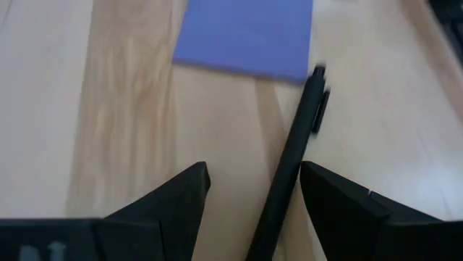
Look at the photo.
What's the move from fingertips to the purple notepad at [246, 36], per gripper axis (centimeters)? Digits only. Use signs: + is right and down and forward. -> (-0.3, -6.1, +5.0)
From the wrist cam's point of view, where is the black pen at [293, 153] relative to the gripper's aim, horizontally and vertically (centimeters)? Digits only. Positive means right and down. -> (+1.8, -0.9)
